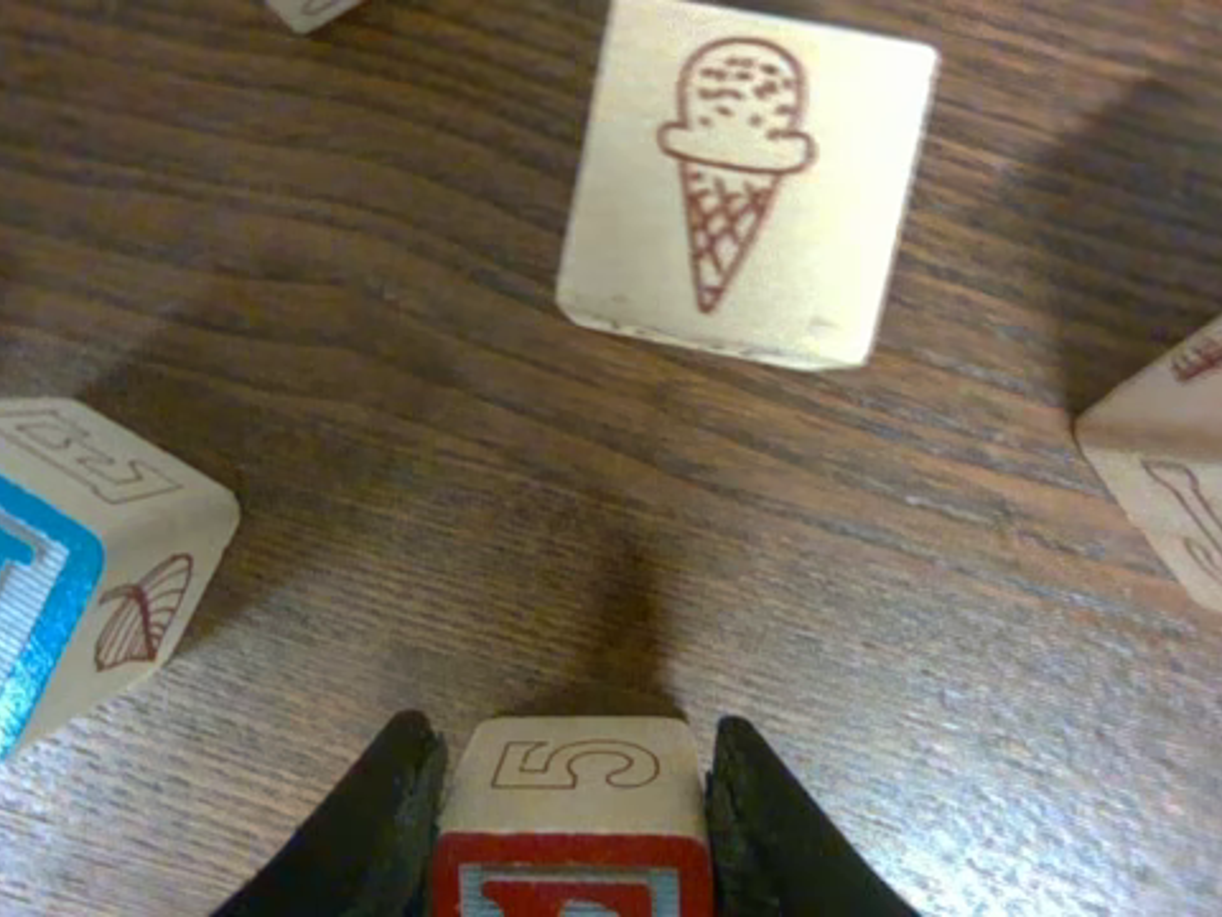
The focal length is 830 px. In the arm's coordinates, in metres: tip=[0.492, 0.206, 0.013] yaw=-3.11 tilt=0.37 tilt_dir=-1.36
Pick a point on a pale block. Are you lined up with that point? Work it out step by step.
Pale block: pixel (759, 110)
Where the gripper would land: (566, 758)
Gap right in the image ~ 0.019 m
Gap up in the image ~ 0.067 m
Image right, in the arm's axes = (cos(yaw), sin(yaw)) = (cos(-3.11), sin(-3.11)) = (-1.000, -0.032)
Image up, in the arm's axes = (-sin(yaw), cos(yaw)) = (0.032, -1.000)
Move = gap right * image right + gap up * image up = 0.019 * (-1.000, -0.032) + 0.067 * (0.032, -1.000) = (-0.017, -0.068) m
Goal = tip + move = (0.492, 0.206) + (-0.017, -0.068) = (0.475, 0.138) m
Length of the move = sqrt((-0.017)**2 + (-0.068)**2) = 0.070 m
Lined up (within 0.02 m)? 0.070 >= 0.02, so no
